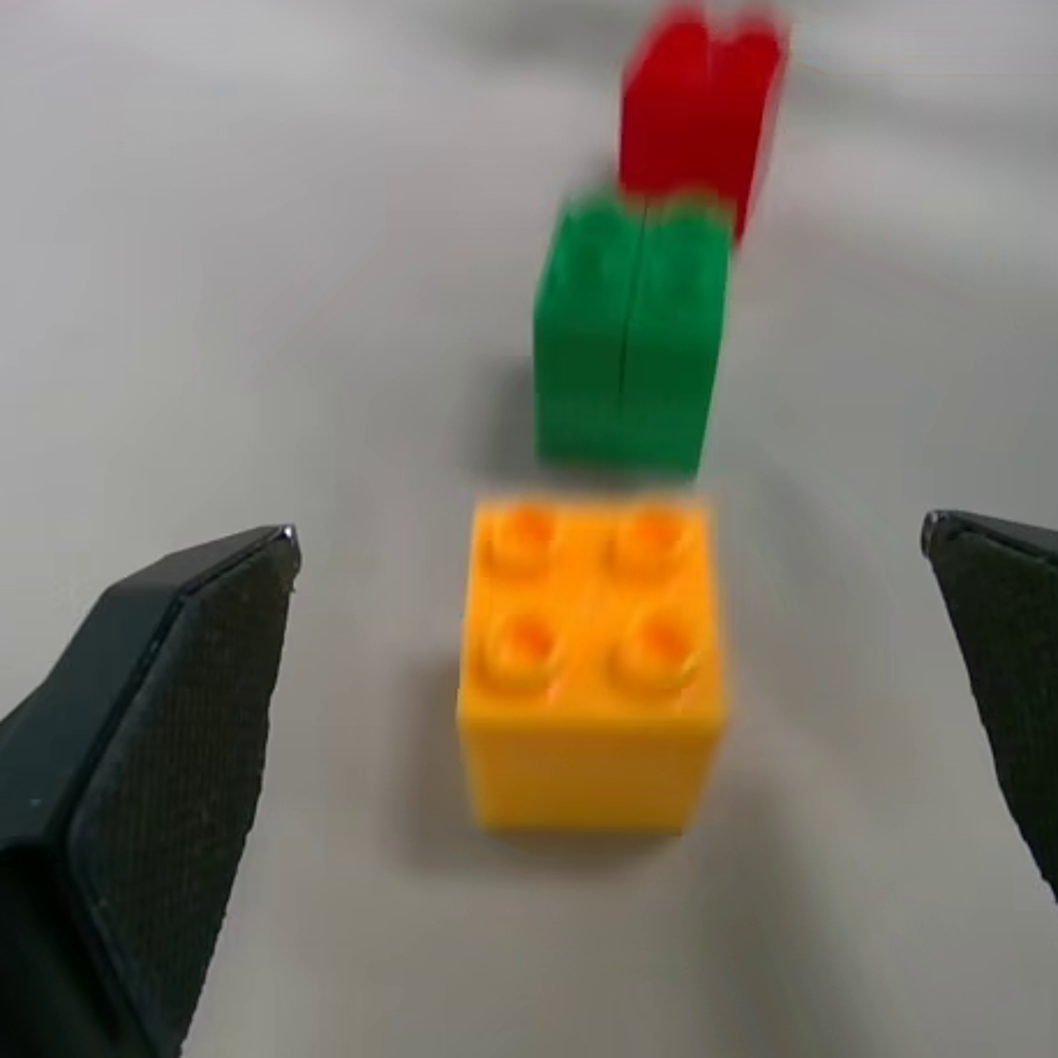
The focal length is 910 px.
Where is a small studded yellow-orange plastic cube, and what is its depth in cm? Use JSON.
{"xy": [592, 701], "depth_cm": 10.3}
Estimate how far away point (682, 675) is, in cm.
10.1
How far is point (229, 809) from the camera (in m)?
0.077
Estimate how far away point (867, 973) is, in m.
0.111
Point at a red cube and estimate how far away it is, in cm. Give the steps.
Position in the image: (701, 93)
Edges: (624, 100), (769, 129)
Size in the image = sqrt((769 - 624)**2 + (129 - 100)**2) = 148 px
True size ~ 3.0 cm
Distance from the camera = focal length * true size / size in the image = 910 * 3.0 / 148 = 18.4 cm
